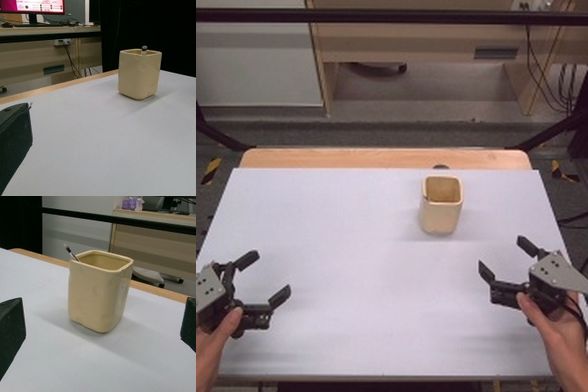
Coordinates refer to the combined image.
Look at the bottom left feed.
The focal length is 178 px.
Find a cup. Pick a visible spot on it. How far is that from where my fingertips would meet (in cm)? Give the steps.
Where the fingertips would meet: pixel (101, 304), depth ≈ 11.2 cm
Cup: pixel (99, 289), depth ≈ 24.0 cm
Ahead = object depth − fingertip depth = 24.0 − 11.2 = 12.8 cm
Right of the fingertips ≈ 0.6 cm
Down from the fingertips ≈ -1.2 cm
Straight-line distance = √(ahead² + right² + down²) = √(12.8² + 0.6² + (-1.2)²) = 12.9 cm
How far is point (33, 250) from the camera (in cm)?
164.2
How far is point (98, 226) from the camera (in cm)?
151.3
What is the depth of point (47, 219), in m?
1.77
